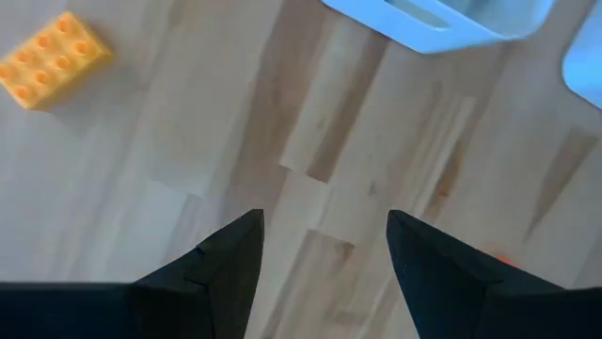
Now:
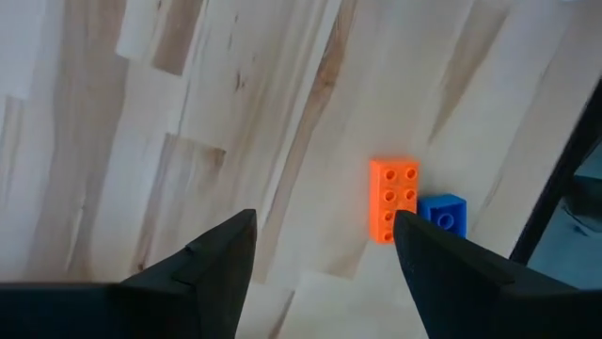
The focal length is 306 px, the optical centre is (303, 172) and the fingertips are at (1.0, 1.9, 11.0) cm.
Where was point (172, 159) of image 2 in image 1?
[309, 250]
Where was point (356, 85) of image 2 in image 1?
[465, 196]
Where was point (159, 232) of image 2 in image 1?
[288, 312]
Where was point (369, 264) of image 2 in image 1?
out of view
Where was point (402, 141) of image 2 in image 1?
[499, 242]
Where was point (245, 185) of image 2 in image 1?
[367, 273]
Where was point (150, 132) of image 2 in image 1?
[295, 228]
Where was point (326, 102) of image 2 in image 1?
[440, 209]
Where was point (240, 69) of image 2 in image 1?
[375, 179]
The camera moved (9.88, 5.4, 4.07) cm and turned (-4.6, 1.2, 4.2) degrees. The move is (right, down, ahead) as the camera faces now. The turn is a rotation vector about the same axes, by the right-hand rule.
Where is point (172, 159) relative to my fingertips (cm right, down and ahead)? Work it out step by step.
In image 1: (309, 250)
Lens distortion: small
Without the rotation = (309, 250) rotated by (4.6, -1.2, -4.2) degrees = (307, 224)
Disparity in x = 307 - 172 = 135 px
Pixels from centre = 307 - 303 = 4 px
Depth = (focal length · move right - pixels from centre · move ahead) / disparity = (306 · 9.88 - 4 · 4.07) / 135 = (3023.28 - 16.28) / 135 = 3007 / 135 = 22.3 cm
Right of the camera = (x - centre x) · depth / focal length = (172 - 303) · 22.3 / 306 = -9.5 cm
Down from the camera = (y - centre y) · depth / focal length = (159 - 172) · 22.3 / 306 = -0.9 cm
Offset = (right, down, depth) - fingertips = (-9.5, -0.9, 22.3) - (1.0, 1.9, 11.0) = (-10.5, -2.8, 11.3) cm
Between the fingers? no
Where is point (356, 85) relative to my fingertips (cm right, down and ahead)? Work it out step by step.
In image 1: (465, 196)
Lens distortion: small
Without the rotation = (465, 196) rotated by (4.6, -1.2, -4.2) degrees = (457, 160)
Disparity in x = 457 - 356 = 101 px
Pixels from centre = 457 - 303 = 154 px
Depth = (focal length · move right - pixels from centre · move ahead) / disparity = (306 · 9.88 - 154 · 4.07) / 101 = (3023.28 - 626.78) / 101 = 2396.5 / 101 = 23.7 cm
Right of the camera = (x - centre x) · depth / focal length = (356 - 303) · 23.7 / 306 = 4.1 cm
Down from the camera = (y - centre y) · depth / focal length = (85 - 172) · 23.7 / 306 = -6.7 cm
Offset = (right, down, depth) - fingertips = (4.1, -6.7, 23.7) - (1.0, 1.9, 11.0) = (3.1, -8.6, 12.7) cm
Between the fingers? no
